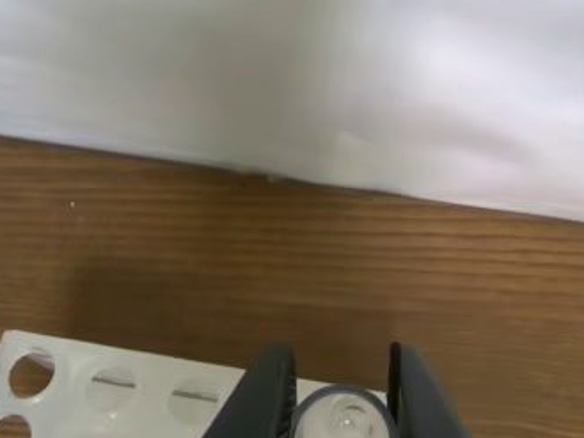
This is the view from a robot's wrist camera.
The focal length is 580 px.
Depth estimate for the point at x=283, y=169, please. Close to 37.1 cm.
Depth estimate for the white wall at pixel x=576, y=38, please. Close to 24.5 cm.
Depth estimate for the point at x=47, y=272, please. Close to 33.8 cm.
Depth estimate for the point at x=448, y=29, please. Close to 25.2 cm.
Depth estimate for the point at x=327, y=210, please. Close to 37.1 cm.
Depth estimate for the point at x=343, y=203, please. Close to 37.3 cm.
